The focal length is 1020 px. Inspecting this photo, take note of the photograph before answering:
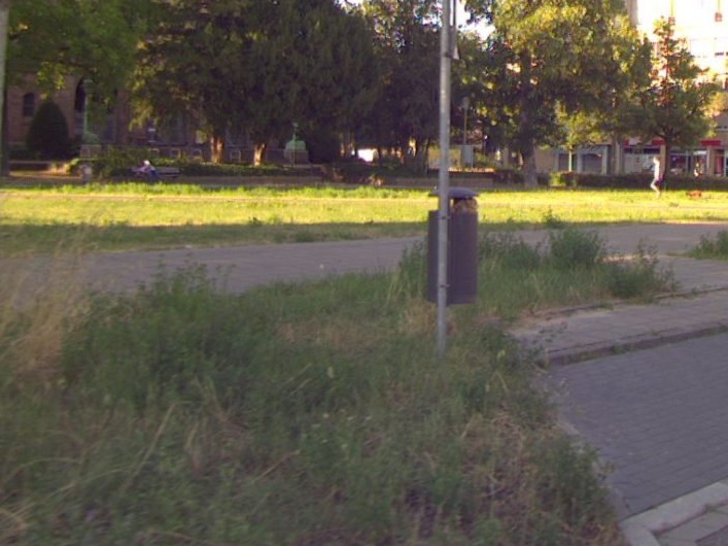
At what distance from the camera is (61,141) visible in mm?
57937

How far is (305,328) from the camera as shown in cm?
824

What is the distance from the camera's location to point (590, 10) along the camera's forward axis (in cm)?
5619

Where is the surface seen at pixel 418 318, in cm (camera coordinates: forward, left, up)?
(718, -39, -30)

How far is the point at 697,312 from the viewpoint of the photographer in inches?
364

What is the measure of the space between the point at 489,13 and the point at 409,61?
25.3 feet

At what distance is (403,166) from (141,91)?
14119mm

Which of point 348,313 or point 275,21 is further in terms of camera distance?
point 275,21

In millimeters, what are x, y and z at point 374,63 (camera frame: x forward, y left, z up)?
(50782, -569, 10150)

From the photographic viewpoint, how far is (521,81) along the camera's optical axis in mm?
57643

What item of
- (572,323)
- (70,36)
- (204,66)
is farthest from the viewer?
(204,66)

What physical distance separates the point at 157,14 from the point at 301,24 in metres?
6.52

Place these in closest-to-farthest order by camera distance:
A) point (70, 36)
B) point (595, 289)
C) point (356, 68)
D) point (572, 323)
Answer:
point (572, 323)
point (595, 289)
point (70, 36)
point (356, 68)

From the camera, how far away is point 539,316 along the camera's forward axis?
8.72 m

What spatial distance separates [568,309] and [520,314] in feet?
2.90

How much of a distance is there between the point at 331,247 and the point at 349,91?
3720 cm

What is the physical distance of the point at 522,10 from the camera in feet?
183

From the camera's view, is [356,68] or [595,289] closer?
[595,289]

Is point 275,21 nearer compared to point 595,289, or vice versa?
point 595,289

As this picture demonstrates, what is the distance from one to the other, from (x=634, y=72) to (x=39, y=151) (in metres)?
34.0

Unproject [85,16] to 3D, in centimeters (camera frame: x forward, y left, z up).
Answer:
(3953, 1061, 949)

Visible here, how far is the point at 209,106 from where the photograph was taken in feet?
155

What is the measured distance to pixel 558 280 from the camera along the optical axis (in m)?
10.3
